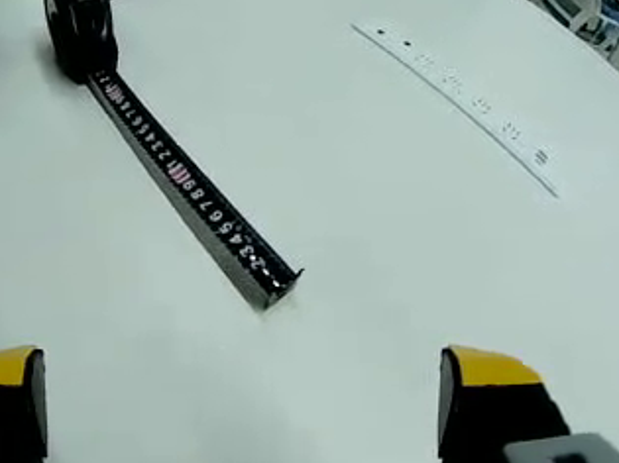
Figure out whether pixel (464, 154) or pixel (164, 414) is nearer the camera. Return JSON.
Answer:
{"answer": "pixel (164, 414)"}
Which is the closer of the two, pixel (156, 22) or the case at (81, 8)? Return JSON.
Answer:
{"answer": "case at (81, 8)"}
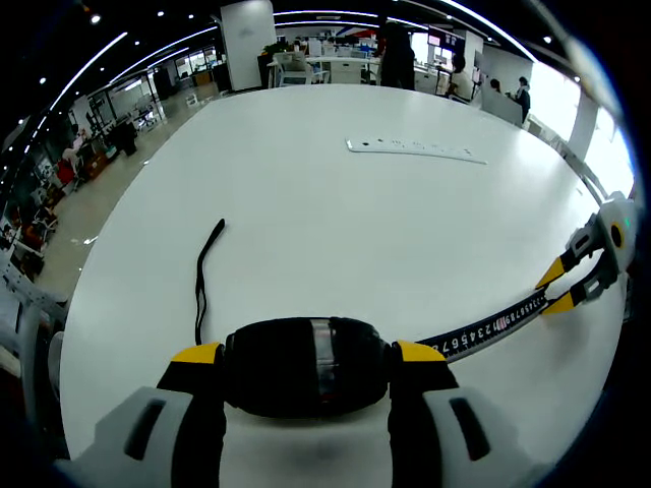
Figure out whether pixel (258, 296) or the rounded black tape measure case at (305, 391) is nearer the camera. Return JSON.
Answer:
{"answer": "rounded black tape measure case at (305, 391)"}
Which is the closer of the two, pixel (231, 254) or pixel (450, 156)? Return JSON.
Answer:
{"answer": "pixel (231, 254)"}
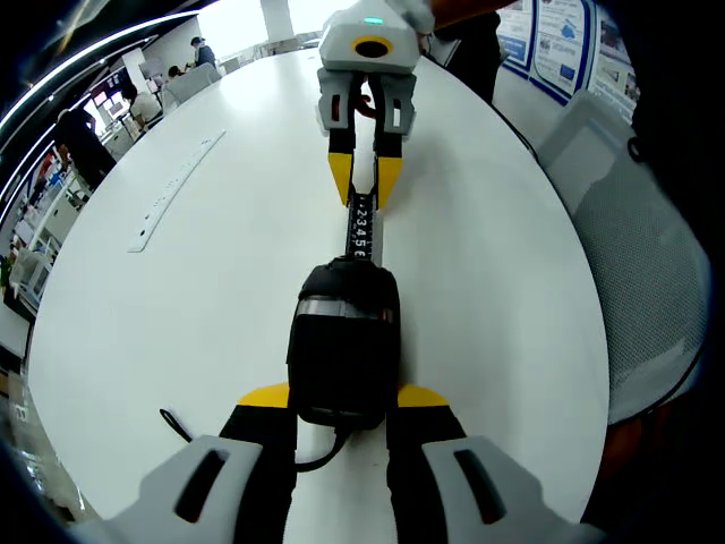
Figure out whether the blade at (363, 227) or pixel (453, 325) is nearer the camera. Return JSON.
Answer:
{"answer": "pixel (453, 325)"}
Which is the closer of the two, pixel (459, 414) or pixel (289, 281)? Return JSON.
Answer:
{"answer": "pixel (459, 414)"}
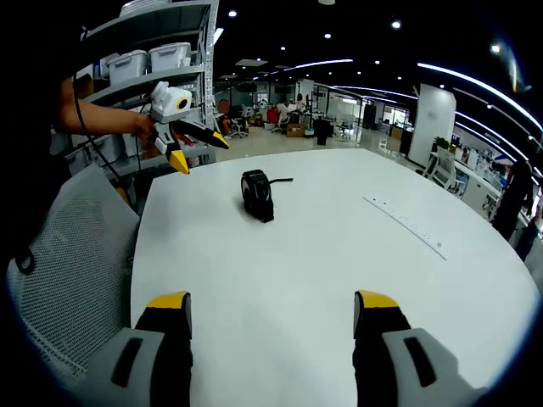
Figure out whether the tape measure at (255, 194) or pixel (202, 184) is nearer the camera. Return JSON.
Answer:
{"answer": "tape measure at (255, 194)"}
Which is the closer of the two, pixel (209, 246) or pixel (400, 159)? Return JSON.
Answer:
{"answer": "pixel (209, 246)"}
